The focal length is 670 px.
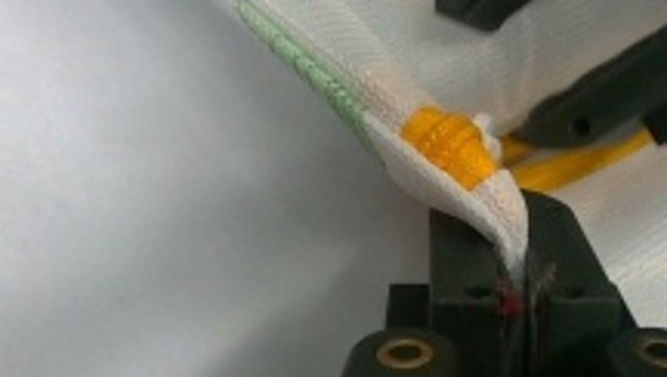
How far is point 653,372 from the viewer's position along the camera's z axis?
6.2 cm

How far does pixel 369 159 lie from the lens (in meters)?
0.125

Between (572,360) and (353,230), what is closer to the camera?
(572,360)

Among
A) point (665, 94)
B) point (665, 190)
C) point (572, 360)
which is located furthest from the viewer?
point (665, 190)

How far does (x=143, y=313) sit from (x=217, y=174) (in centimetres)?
2.7

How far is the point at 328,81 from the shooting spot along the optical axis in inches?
3.62

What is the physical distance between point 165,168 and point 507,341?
73 mm

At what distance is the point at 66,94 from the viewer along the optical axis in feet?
0.431

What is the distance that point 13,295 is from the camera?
11.6 cm

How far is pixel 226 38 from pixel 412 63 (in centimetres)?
3.7

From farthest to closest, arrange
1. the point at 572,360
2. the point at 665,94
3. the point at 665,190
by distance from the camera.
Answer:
the point at 665,190 → the point at 665,94 → the point at 572,360

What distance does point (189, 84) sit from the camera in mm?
133

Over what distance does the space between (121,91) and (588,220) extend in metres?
0.091

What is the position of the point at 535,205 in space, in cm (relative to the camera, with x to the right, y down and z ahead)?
(3.0, 0.2, 9.7)

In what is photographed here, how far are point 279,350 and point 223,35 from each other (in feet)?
0.200

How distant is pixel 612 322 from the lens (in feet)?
0.233

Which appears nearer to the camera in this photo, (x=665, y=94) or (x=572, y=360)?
(x=572, y=360)

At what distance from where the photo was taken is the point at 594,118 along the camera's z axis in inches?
4.36

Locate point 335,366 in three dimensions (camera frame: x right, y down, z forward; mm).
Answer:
(1, 30, 113)

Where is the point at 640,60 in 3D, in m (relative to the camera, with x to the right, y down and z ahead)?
(0.051, -0.021, 0.105)

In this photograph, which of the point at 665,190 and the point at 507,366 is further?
the point at 665,190

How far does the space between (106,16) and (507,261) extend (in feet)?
0.310

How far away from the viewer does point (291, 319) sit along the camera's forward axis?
11.6 centimetres
